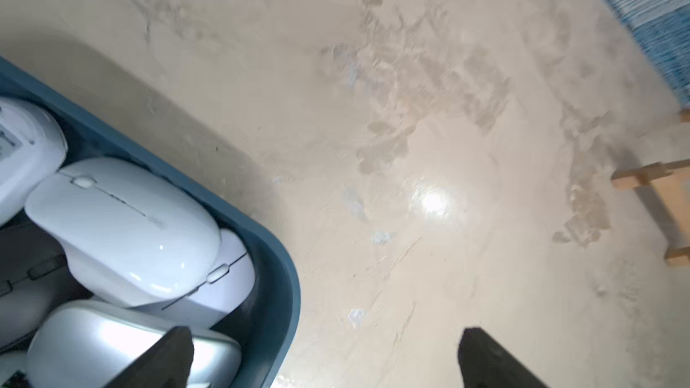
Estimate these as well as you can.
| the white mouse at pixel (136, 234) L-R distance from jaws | 10.5 cm to the left |
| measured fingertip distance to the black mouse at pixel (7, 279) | 18.0 cm |
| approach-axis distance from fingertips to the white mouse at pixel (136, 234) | 6.3 cm |
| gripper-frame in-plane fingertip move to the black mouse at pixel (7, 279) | 17.2 cm to the left, then 2.4 cm down |
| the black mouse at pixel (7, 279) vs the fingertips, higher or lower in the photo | higher |
